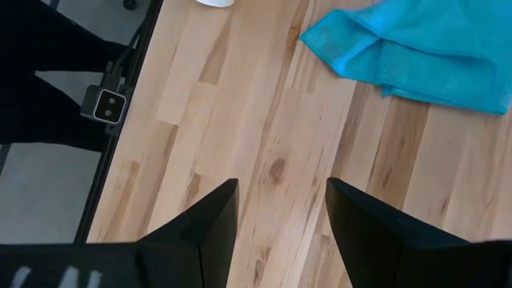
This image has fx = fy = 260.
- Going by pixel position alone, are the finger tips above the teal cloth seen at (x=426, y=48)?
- No.
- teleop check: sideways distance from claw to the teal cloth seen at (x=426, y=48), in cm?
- Approximately 17.5 centimetres right.
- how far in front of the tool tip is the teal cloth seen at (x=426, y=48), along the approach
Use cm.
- 21.5 centimetres in the pointing direction.
